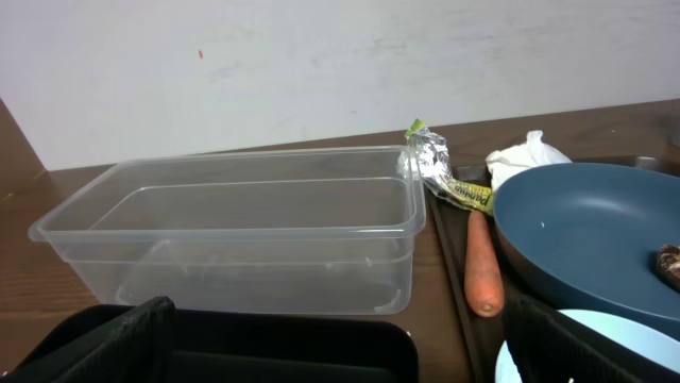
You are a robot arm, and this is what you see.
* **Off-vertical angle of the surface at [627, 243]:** 89 degrees
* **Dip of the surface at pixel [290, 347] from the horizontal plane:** 83 degrees
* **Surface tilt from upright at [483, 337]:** 87 degrees
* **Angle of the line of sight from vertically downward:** 58 degrees
